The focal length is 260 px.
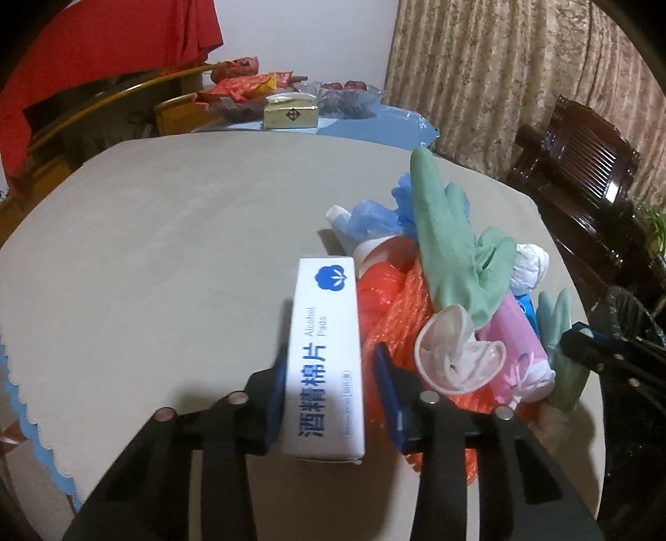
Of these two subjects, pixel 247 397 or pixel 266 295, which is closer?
pixel 247 397

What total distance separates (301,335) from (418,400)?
54 millimetres

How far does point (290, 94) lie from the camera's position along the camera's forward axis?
0.44 meters

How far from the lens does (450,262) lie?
0.13 meters

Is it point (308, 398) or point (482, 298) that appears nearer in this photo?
point (308, 398)

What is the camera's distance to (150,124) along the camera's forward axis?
0.87 metres

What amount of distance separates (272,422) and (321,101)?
687 millimetres

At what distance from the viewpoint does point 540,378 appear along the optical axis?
0.364 feet

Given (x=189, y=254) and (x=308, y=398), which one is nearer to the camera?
(x=308, y=398)

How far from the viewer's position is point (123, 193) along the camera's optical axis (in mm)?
296

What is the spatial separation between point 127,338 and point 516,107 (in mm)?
2270

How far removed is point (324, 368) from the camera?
9.5cm

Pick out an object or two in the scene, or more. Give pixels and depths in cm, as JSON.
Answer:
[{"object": "matte beige table", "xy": [166, 258], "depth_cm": 20.8}]

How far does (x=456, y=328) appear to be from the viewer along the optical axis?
0.11 metres

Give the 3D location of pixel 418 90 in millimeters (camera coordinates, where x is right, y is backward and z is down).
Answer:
(748, -1677, -1698)

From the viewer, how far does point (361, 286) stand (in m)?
0.15

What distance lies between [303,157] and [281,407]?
14.65 inches

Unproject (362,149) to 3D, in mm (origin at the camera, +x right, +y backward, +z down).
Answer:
(52, -404, -236)
